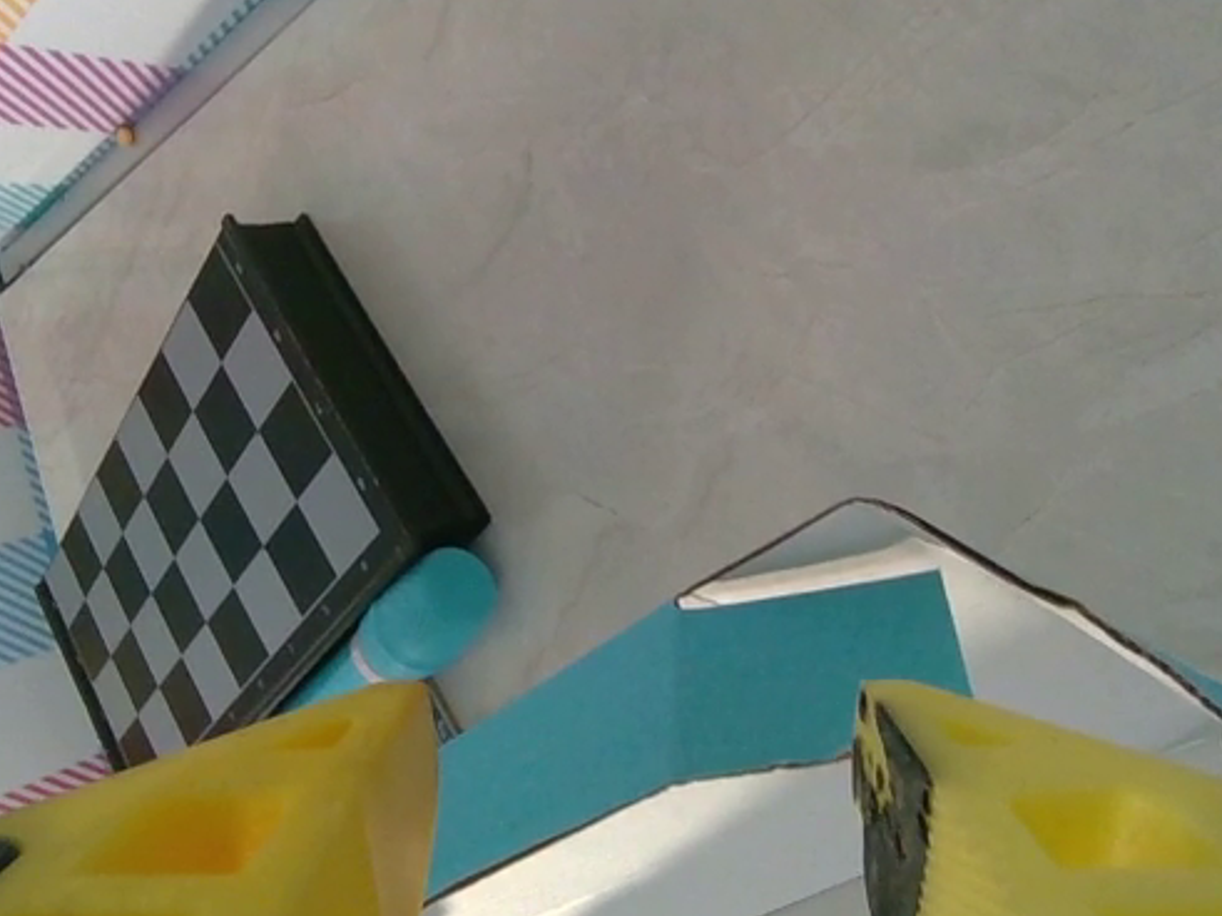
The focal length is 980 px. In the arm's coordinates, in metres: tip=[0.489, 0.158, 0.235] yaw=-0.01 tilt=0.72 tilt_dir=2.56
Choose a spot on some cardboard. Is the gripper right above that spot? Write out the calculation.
Cardboard: pixel (655, 807)
Spot straight below the gripper: (837, 605)
Gap right in the picture ≈ -0.014 m
Gap up in the picture ≈ -0.021 m
Picture right, in the arm's axes = (cos(yaw), sin(yaw)) = (cos(-0.01), sin(-0.01)) = (1.000, -0.010)
Picture up, in the arm's axes = (-sin(yaw), cos(yaw)) = (0.010, 1.000)
Move = gap right × picture right + gap up × picture up = -0.014 × (1.000, -0.010) + (-0.021) × (0.010, 1.000) = (-0.014, -0.021) m
Target = tip + move = (0.489, 0.158) + (-0.014, -0.021) = (0.475, 0.137) m
Length of the move = √((-0.014)² + (-0.021)²) = 0.025 m
Lined up (within 0.02 m)? 0.025 ≥ 0.02, so no
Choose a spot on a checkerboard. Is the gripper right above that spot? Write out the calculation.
Checkerboard: pixel (257, 496)
Spot straight below the gripper: (837, 605)
Gap right in the picture ≈ -0.356 m
Gap up in the picture ≈ -0.060 m (as if seen from straight overhead; perspective puts the point's pixel above the landing spot)
Picture right, in the arm's axes = (cos(yaw), sin(yaw)) = (cos(-0.01), sin(-0.01)) = (1.000, -0.010)
Picture up, in the arm's axes = (-sin(yaw), cos(yaw)) = (0.010, 1.000)
Move = gap right × picture right + gap up × picture up = -0.356 × (1.000, -0.010) + (-0.060) × (0.010, 1.000) = (-0.357, -0.056) m
Target = tip + move = (0.489, 0.158) + (-0.357, -0.056) = (0.132, 0.102) m
Length of the move = √((-0.357)² + (-0.056)²) = 0.361 m
Lined up (within 0.02 m)? 0.361 ≥ 0.02, so no
